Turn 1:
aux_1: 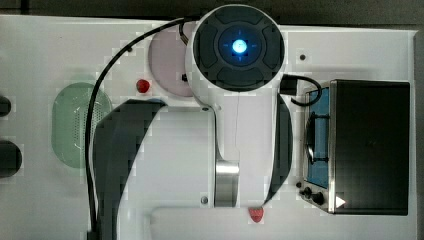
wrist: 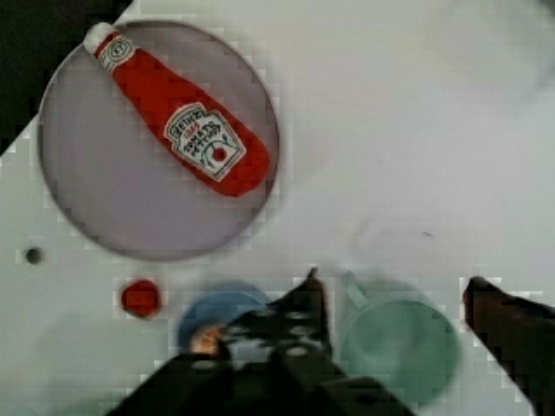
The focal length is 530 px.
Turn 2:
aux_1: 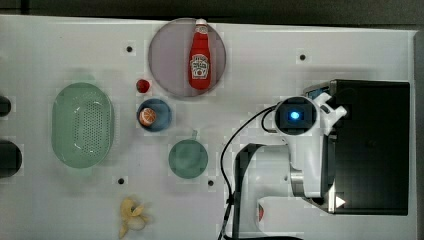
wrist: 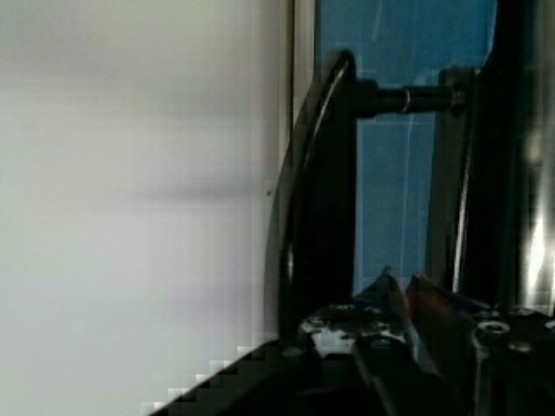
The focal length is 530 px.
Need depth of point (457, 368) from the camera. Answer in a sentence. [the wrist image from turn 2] The camera depth at point (457, 368) is 133mm.
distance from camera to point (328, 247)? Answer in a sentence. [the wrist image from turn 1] From where the picture was taken, point (328, 247) is about 570mm away.
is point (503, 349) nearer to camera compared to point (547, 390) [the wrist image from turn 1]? no
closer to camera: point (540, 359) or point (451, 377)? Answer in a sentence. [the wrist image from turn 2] Between point (540, 359) and point (451, 377), the lens is nearest to point (540, 359).
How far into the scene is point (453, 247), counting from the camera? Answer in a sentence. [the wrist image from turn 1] The estimated depth of point (453, 247) from the camera is 572mm.
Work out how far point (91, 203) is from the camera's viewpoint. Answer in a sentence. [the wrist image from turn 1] The camera depth at point (91, 203) is 552mm.
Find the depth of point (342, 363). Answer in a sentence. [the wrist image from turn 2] From where the picture was taken, point (342, 363) is about 109mm away.
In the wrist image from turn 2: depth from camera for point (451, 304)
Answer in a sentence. The distance between the lens and point (451, 304) is 140mm.
